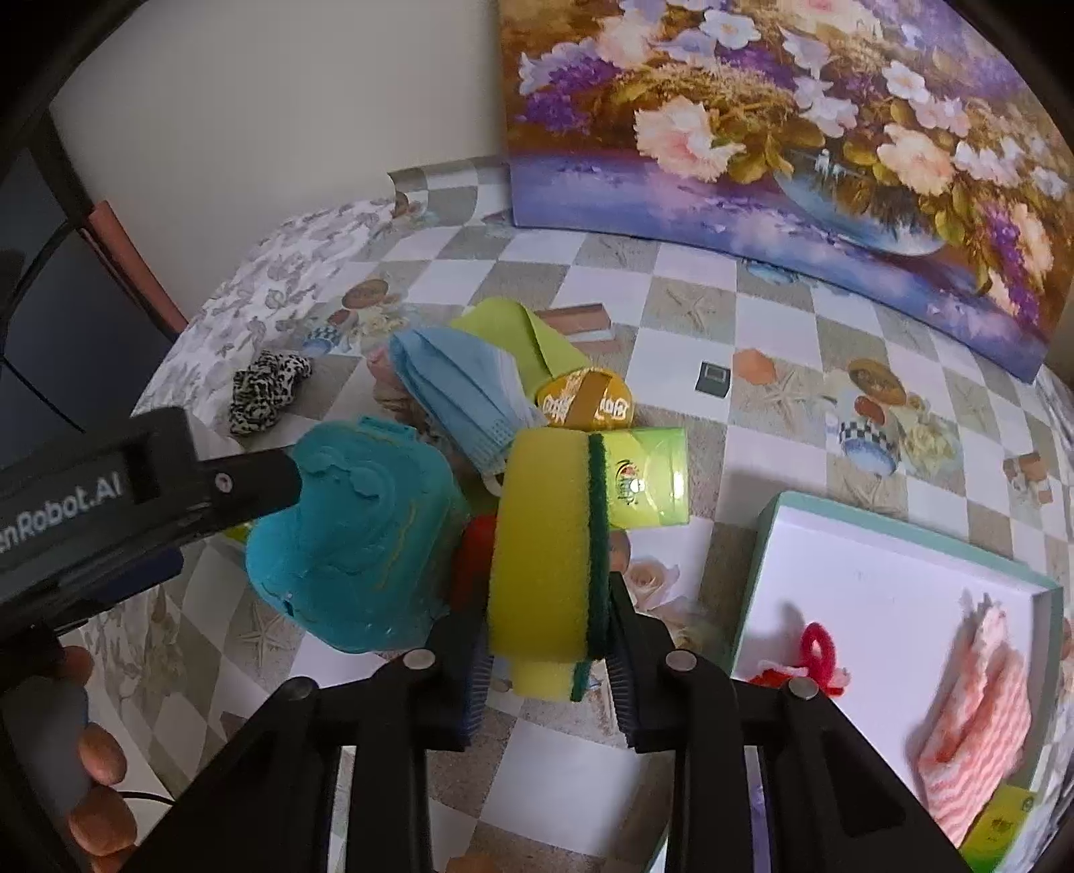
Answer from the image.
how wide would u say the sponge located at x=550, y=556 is 3.0 centimetres.
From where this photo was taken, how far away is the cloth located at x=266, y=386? 25.4 centimetres.
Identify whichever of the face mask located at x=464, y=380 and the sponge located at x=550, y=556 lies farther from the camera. The face mask.
